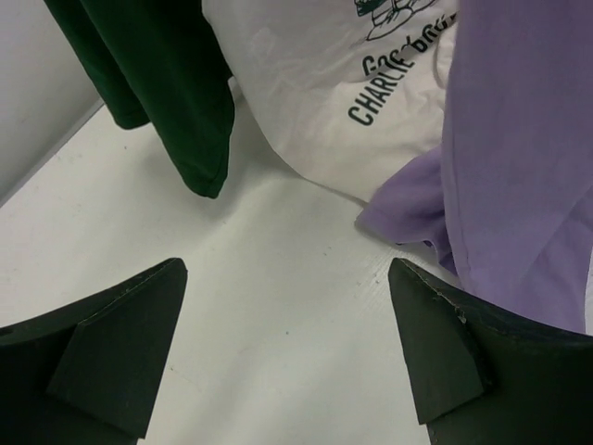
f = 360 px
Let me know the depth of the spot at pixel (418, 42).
~0.394 m
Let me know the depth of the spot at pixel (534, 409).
~0.061 m
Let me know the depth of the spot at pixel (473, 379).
~0.077 m
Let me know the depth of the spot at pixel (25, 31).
~0.388 m
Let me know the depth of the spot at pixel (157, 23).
~0.228 m
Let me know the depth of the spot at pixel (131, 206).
~0.423 m
